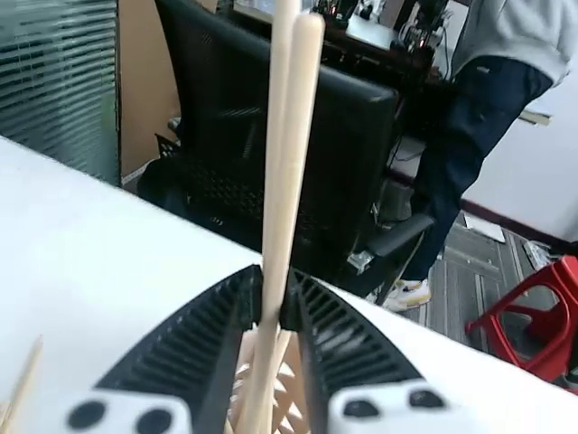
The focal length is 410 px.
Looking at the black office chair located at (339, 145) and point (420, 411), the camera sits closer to point (420, 411).
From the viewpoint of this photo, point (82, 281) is 36.7 cm away.
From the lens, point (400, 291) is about 137.5 cm away.
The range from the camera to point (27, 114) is 84.6 cm.
